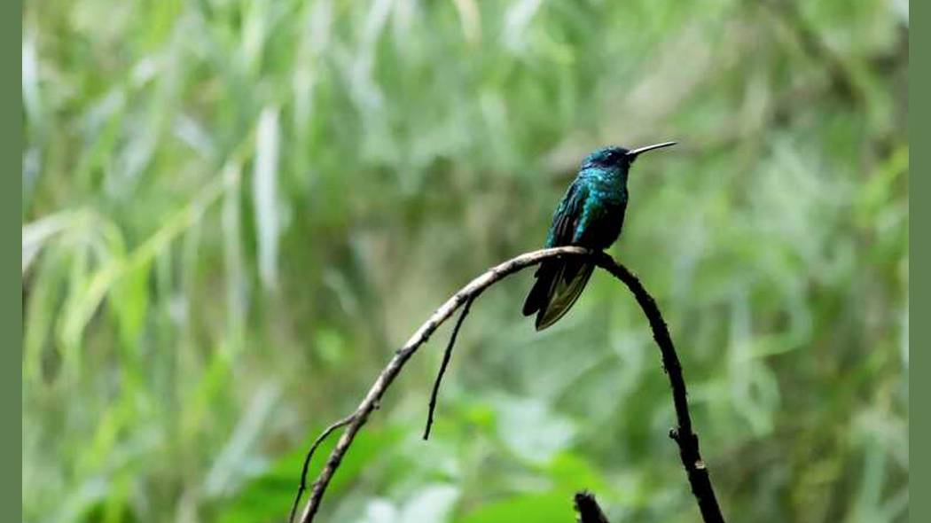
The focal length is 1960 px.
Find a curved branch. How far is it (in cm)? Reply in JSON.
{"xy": [470, 295], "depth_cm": 83.9}
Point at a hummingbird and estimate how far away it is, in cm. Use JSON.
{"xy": [582, 229], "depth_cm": 103.1}
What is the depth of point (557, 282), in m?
0.938
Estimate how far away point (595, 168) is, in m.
1.049
